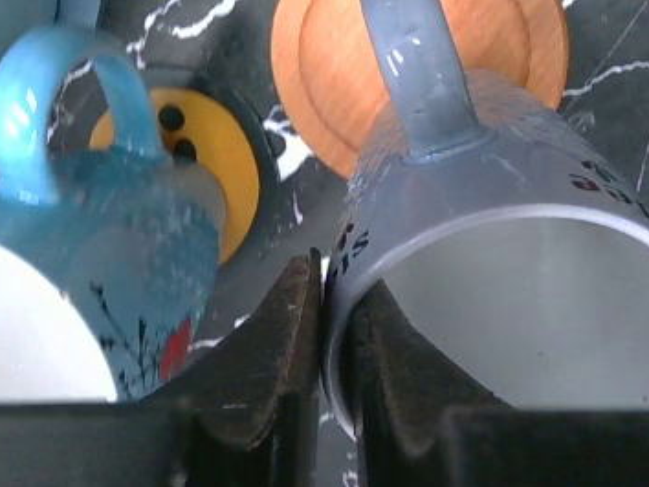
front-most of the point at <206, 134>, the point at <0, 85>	the point at <0, 85>
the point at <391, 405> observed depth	3.1 in
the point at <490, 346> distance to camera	6.6 in
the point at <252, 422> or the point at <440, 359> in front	the point at <252, 422>
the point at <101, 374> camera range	6.4 in
